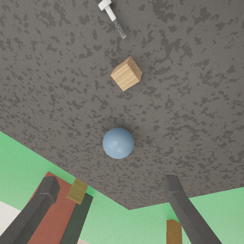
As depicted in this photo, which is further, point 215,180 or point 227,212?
point 227,212

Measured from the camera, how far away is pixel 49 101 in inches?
12.02

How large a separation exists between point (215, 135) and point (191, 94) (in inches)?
3.61

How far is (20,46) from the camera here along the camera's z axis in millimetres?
244

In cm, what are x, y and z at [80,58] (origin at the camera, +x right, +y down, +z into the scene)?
(-6.0, -9.4, 23.5)

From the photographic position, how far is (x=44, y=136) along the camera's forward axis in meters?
0.38

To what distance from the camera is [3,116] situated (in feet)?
1.21

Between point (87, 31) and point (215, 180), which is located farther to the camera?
point (215, 180)

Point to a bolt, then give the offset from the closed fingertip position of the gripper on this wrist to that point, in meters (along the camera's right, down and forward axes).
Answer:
[111, 15], offset (-0.003, -0.169, 0.053)

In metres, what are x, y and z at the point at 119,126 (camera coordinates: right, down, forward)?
(-0.005, 0.009, 0.308)

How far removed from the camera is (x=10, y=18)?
0.22m

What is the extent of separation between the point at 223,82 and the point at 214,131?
0.09 metres

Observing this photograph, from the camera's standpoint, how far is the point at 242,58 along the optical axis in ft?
0.63

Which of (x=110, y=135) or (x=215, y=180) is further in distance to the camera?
(x=215, y=180)

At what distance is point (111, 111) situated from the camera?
288 millimetres

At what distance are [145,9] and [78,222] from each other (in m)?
2.28

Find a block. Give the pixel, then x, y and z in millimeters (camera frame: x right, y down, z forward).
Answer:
(126, 74), at (6, -61, 206)

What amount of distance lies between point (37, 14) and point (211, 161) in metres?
0.37

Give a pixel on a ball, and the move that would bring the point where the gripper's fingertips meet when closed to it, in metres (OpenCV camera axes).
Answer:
(118, 142), offset (0.003, -0.013, 0.137)

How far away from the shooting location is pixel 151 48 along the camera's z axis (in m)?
0.21
